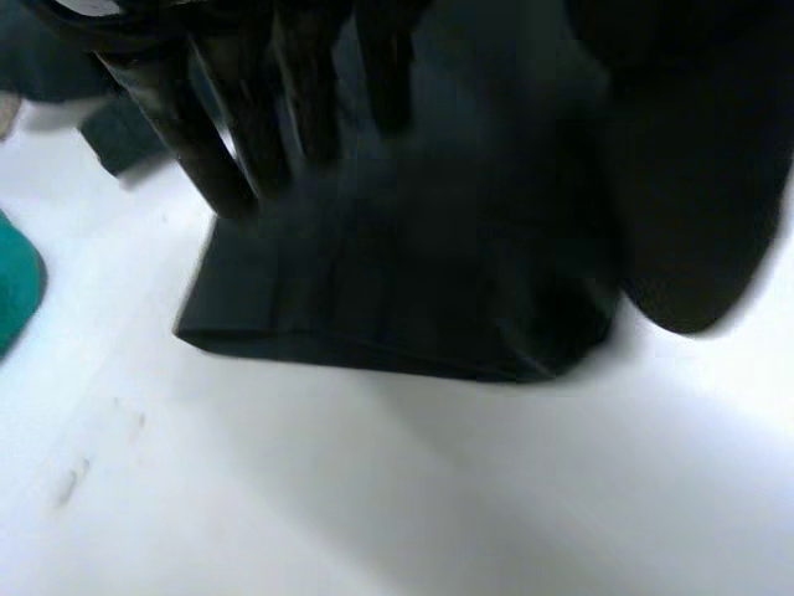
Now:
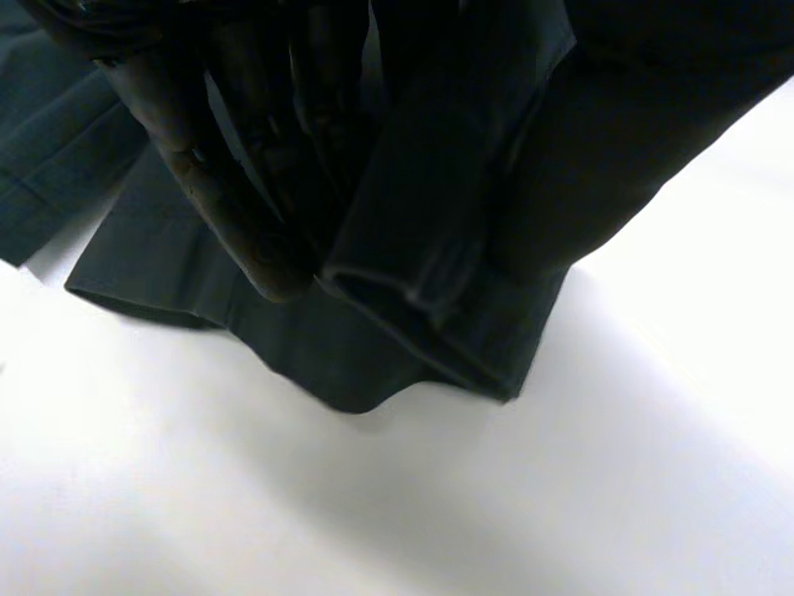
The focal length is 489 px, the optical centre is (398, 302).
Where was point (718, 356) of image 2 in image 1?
out of view
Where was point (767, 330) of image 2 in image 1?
out of view
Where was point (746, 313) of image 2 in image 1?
out of view
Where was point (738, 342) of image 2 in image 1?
out of view
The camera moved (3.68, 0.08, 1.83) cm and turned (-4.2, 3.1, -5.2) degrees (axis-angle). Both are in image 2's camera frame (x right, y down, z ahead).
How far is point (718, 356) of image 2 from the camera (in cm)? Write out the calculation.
Same point in image 1: out of view, so can't triangulate
Depth ≈ 17.9 cm
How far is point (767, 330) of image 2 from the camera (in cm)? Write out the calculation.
Same point in image 1: out of view, so can't triangulate
Depth ≈ 18.1 cm
